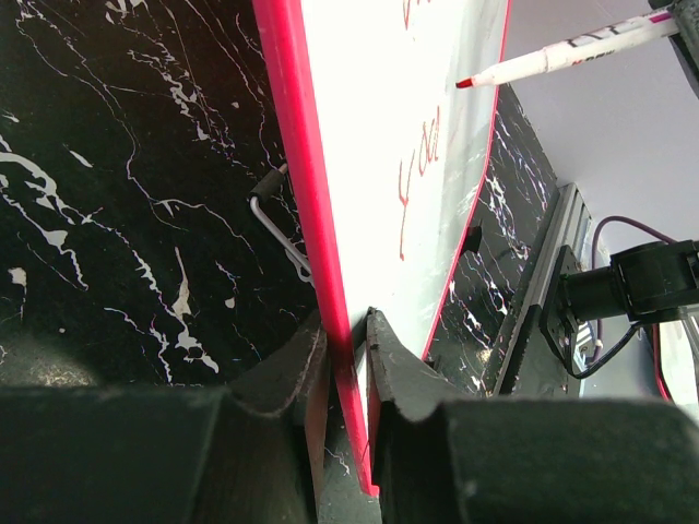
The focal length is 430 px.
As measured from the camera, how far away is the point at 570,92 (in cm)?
69.1

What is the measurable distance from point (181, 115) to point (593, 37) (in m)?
0.200

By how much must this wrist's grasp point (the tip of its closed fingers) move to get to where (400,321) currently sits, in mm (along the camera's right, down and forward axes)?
(24, 6, 41)

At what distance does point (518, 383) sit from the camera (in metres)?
0.415

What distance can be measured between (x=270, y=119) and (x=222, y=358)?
0.159m

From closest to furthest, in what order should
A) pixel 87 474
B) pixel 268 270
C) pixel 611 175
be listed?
pixel 87 474 → pixel 268 270 → pixel 611 175

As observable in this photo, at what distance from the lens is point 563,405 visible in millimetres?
34

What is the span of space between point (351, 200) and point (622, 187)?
31.57 inches

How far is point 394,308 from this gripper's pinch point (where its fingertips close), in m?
0.033

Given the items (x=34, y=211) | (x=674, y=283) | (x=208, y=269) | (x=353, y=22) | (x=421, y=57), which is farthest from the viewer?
(x=674, y=283)

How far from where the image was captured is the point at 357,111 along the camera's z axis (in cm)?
10.1

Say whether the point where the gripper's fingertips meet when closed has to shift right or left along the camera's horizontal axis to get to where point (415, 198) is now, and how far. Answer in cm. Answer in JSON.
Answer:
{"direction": "right", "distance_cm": 2.8}

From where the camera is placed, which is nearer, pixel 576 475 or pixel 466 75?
pixel 576 475

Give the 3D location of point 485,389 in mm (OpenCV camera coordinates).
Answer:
(120, 110, 378)

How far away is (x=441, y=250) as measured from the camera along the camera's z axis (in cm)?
26.1

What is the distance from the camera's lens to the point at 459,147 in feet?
0.807

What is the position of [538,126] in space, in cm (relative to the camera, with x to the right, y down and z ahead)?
(32.9, -24.5, 73.9)

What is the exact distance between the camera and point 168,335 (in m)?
0.197

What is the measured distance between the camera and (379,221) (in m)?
0.133

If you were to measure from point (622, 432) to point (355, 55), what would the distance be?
87 mm

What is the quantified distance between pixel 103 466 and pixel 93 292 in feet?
0.575

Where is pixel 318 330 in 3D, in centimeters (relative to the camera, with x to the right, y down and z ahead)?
(-0.9, 1.8, 12.1)

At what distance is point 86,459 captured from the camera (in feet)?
0.102

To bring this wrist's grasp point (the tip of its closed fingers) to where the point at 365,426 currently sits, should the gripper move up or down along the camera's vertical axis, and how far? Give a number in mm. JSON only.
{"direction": "down", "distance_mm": 40}

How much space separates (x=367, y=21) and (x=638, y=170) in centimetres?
78.9

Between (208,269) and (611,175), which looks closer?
(208,269)

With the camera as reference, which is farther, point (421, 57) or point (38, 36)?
point (38, 36)
